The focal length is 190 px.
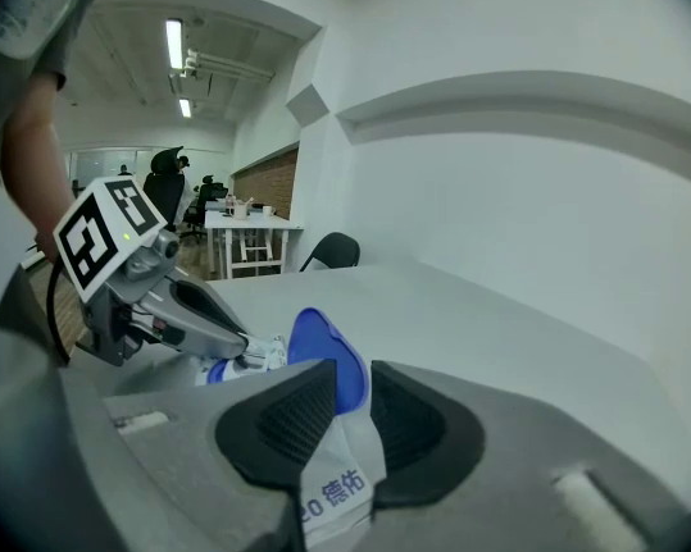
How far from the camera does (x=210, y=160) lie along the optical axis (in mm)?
4178

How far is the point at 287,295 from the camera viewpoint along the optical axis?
1.281 feet

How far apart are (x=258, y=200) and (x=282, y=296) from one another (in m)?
3.03

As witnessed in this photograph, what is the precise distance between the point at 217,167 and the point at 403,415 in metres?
6.34

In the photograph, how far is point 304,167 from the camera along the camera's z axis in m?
1.19

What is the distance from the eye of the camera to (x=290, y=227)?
1.18 metres

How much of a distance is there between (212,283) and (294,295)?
18.0cm

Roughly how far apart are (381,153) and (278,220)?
83.7cm

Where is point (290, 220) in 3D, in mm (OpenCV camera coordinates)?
(-422, -416, 1409)

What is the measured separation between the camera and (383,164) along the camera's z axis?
35.01 inches

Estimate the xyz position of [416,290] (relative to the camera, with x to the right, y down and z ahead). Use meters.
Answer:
(0.193, 0.040, 0.511)

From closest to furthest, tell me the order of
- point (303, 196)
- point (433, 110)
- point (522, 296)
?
point (522, 296) < point (433, 110) < point (303, 196)

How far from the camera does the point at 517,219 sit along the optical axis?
0.49m

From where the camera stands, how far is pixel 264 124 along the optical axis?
210.2 centimetres

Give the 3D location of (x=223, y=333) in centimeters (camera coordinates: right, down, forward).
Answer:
(-11.3, 5.4, 16.1)

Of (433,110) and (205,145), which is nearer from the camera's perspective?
(433,110)

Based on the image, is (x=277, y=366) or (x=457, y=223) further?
(x=457, y=223)

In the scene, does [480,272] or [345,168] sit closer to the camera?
[480,272]

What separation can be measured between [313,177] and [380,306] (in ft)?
3.32

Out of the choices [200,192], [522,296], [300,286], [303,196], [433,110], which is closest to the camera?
[300,286]

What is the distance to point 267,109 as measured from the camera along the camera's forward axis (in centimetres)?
203.5

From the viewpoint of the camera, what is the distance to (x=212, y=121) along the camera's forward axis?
145.01 inches

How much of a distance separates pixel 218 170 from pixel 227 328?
20.274ft
